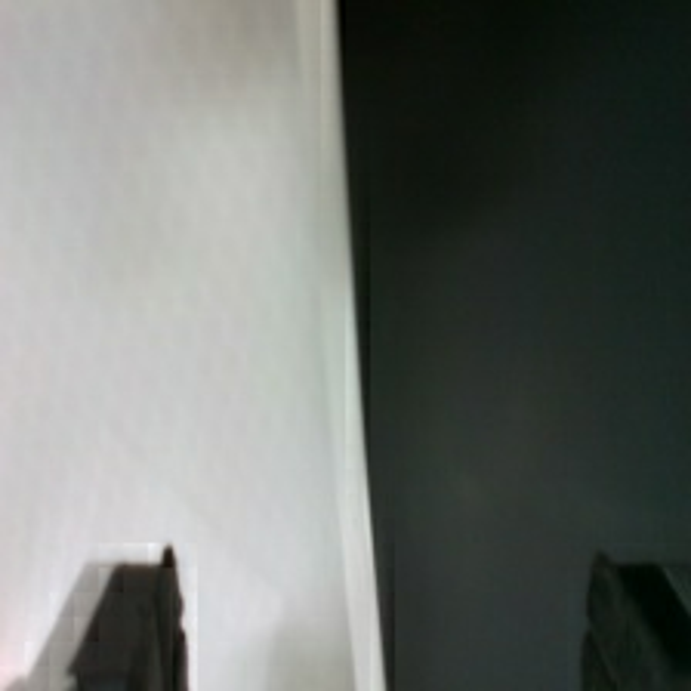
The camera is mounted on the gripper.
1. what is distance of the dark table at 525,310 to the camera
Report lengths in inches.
5.0 in
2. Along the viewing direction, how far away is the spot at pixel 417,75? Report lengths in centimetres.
11.3 cm
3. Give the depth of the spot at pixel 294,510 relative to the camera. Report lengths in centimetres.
13.4 cm
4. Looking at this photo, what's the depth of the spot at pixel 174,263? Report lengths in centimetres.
11.8 cm
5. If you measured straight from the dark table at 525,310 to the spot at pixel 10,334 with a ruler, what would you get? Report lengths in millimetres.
128 mm
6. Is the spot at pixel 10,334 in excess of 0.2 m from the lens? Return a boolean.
false
